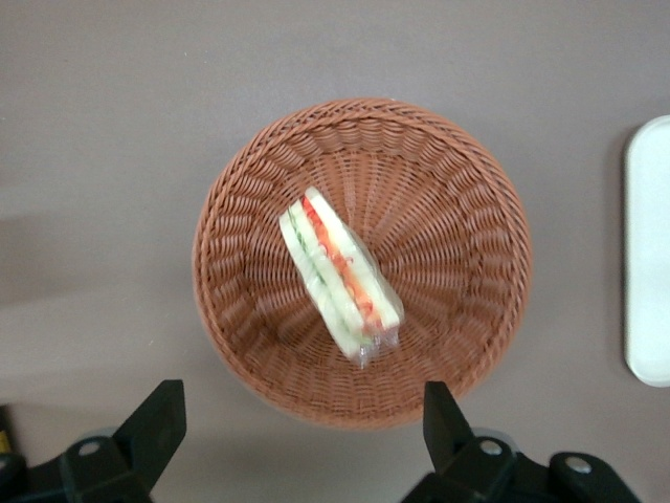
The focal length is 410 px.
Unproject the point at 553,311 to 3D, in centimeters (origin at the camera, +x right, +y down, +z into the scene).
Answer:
(21.9, 5.6, 41.1)

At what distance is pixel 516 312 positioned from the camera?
1.164 feet

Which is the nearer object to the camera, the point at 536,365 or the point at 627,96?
the point at 627,96

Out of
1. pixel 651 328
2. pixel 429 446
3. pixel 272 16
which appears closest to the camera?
pixel 429 446

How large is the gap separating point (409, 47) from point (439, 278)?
21.4 centimetres

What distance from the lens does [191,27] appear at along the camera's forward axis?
36.5 cm

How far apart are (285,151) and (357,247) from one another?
10.5 cm

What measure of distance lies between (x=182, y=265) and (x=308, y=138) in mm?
182

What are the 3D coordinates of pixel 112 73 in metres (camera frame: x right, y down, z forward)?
(-0.208, -0.169, 0.373)

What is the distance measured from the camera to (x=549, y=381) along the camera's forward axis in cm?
42.5

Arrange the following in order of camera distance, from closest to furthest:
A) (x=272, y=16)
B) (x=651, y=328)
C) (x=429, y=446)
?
(x=429, y=446) → (x=272, y=16) → (x=651, y=328)

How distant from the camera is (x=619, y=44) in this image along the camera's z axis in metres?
0.364

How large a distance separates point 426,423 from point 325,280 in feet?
0.588

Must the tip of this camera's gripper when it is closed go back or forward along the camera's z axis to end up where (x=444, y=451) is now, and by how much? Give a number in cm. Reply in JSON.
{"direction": "back", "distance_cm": 4.5}

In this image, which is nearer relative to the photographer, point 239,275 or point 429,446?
point 429,446

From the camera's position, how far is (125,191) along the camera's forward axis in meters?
0.393

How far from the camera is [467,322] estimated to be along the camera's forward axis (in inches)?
15.28

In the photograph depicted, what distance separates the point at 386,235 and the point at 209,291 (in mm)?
168

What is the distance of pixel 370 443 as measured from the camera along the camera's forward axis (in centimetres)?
44.1

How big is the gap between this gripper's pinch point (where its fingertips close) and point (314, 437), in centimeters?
31.3

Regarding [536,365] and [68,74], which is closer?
[68,74]

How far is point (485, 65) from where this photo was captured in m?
0.368

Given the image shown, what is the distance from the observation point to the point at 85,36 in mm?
367

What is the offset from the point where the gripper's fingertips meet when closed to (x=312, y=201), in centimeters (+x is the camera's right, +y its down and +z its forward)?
(-1.0, -10.0, 18.4)

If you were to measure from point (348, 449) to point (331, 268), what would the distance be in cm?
24.0

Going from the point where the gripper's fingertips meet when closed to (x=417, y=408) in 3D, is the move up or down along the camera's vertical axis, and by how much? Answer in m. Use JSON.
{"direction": "down", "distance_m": 0.089}

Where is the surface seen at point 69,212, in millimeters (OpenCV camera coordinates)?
(-264, -44, 397)
